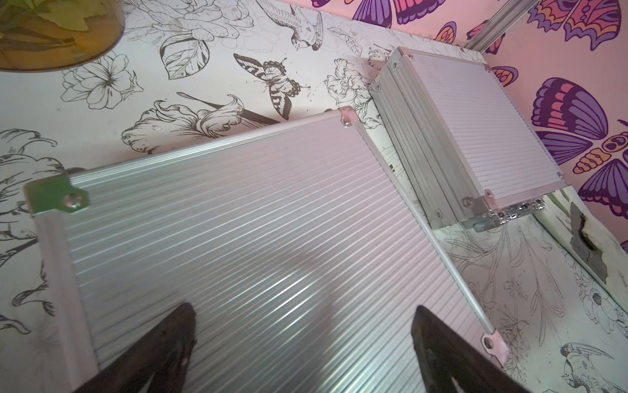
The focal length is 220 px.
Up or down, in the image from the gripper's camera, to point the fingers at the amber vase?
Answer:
up
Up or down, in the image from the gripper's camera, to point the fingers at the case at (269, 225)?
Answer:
up
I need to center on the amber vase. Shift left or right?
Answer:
left
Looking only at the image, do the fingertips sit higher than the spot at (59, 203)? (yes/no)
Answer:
no
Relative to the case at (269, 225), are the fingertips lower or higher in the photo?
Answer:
lower
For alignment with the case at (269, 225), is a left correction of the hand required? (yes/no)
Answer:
yes
